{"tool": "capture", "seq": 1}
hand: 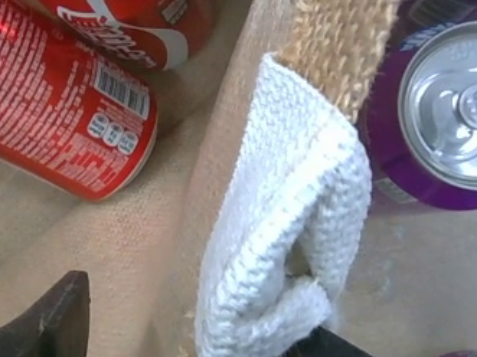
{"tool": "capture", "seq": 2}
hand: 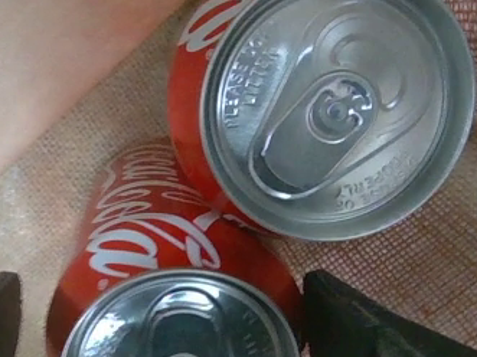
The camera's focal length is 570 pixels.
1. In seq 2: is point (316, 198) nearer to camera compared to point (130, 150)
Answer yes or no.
yes
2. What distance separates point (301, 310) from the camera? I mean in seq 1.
Approximately 8.6 centimetres.
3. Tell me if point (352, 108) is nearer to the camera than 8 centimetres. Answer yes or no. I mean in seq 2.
no
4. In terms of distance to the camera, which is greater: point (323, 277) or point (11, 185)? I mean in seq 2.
Point (11, 185) lies farther out.
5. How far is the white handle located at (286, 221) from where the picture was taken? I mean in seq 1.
7.8 centimetres or so.
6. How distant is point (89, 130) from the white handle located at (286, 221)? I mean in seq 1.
16.6 centimetres
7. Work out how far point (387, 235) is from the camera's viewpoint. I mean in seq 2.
The depth is 20.6 centimetres.
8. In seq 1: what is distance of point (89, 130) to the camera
Maybe 22.8 centimetres.
